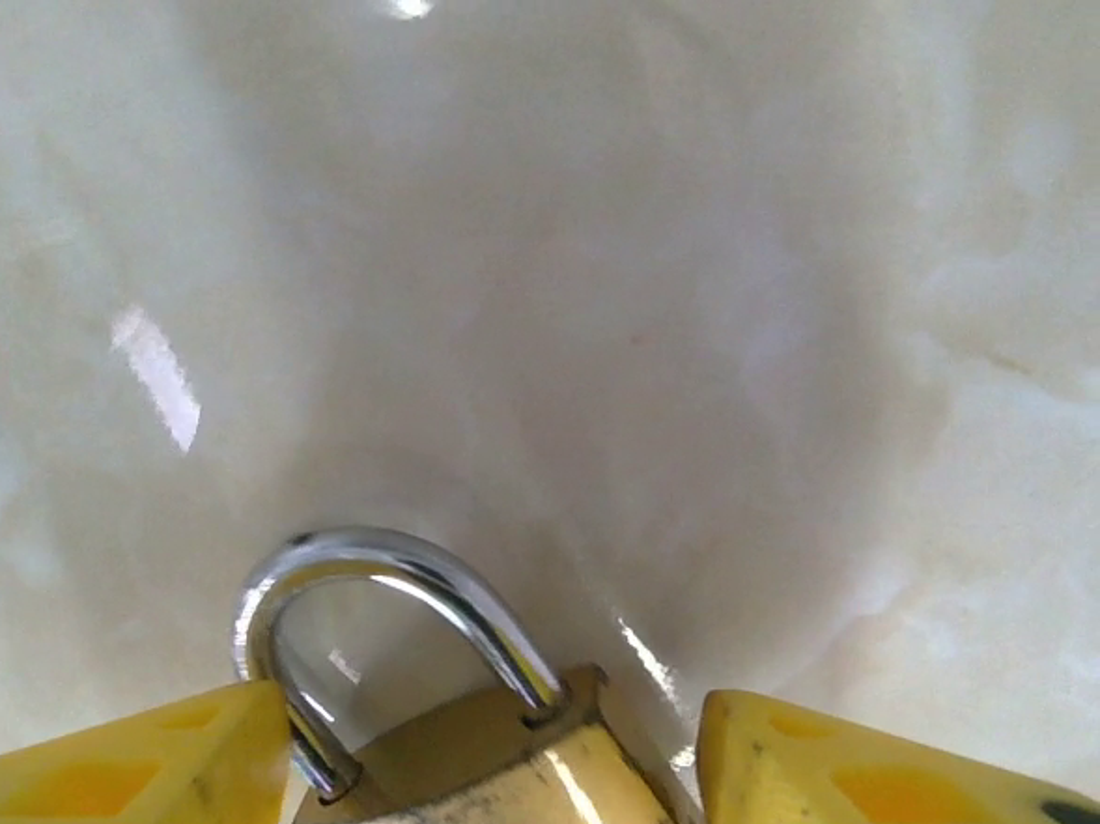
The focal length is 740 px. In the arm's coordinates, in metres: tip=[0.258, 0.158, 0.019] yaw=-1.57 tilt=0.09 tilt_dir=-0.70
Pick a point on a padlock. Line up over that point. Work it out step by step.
Padlock: pixel (525, 789)
Spot straight below the gripper: (496, 722)
Gap right in the image ≈ 0.002 m
Gap up in the image ≈ 0.003 m
Image right, in the arm's axes = (cos(yaw), sin(yaw)) = (cos(-1.57), sin(-1.57)) = (0.001, -1.000)
Image up, in the arm's axes = (-sin(yaw), cos(yaw)) = (1.000, 0.001)
Move = gap right * image right + gap up * image up = 0.002 * (0.001, -1.000) + 0.003 * (1.000, 0.001) = (0.003, -0.002) m
Target = tip + move = (0.258, 0.158) + (0.003, -0.002) = (0.261, 0.156) m
Length of the move = sqrt(0.003^2 + (-0.002)^2) = 0.004 m
Already lined up (within 0.02 m)? 0.004 < 0.02, so yes
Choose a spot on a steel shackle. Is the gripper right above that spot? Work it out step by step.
Steel shackle: pixel (400, 561)
Spot straight below the gripper: (496, 722)
Gap right in the image ≈ -0.012 m
Gap up in the image ≈ 0.020 m
Image right, in the arm's axes = (cos(yaw), sin(yaw)) = (cos(-1.57), sin(-1.57)) = (0.001, -1.000)
Image up, in the arm's axes = (-sin(yaw), cos(yaw)) = (1.000, 0.001)
Move = gap right * image right + gap up * image up = -0.012 * (0.001, -1.000) + 0.020 * (1.000, 0.001) = (0.020, 0.012) m
Target = tip + move = (0.258, 0.158) + (0.020, 0.012) = (0.278, 0.170) m
Length of the move = sqrt(0.020^2 + 0.012^2) = 0.023 m
Lined up (within 0.02 m)? 0.023 >= 0.02, so no
